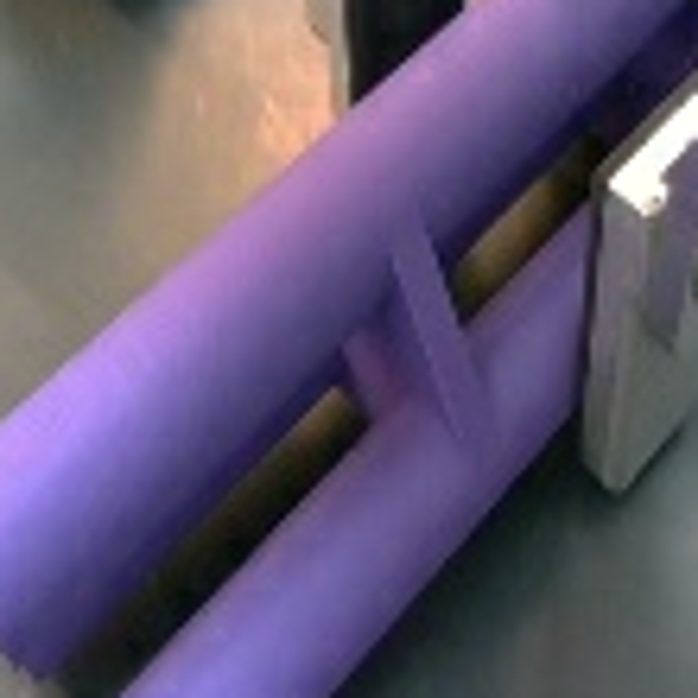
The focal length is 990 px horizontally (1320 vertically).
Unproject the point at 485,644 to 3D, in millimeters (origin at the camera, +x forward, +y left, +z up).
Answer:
(128, -18, -29)

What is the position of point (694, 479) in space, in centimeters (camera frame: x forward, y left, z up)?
(13.7, -4.9, -1.4)

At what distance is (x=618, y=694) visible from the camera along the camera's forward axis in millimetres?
122

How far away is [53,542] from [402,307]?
0.141ft

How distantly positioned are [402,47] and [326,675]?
0.232 ft

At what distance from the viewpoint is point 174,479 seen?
10.5 cm

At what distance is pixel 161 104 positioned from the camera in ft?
0.62

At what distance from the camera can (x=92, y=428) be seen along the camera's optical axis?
0.330ft

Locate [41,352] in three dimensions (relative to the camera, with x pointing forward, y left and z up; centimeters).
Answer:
(16.1, 4.8, -0.1)

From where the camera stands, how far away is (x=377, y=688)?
126 mm

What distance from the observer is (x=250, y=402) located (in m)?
0.11

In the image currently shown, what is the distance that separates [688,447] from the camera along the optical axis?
0.14 meters

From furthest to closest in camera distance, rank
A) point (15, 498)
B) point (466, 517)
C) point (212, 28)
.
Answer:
point (212, 28)
point (466, 517)
point (15, 498)

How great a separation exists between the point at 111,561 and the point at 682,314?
6.8 centimetres

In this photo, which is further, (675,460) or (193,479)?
(675,460)

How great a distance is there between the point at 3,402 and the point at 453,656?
0.08m

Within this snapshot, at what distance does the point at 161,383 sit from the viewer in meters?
0.10

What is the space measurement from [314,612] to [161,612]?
0.102 feet

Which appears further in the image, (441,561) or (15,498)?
(441,561)

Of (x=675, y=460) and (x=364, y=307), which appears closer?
(x=364, y=307)

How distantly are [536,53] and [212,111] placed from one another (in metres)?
0.08

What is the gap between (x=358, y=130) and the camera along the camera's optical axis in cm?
11.8

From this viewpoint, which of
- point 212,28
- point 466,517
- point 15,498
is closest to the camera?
point 15,498
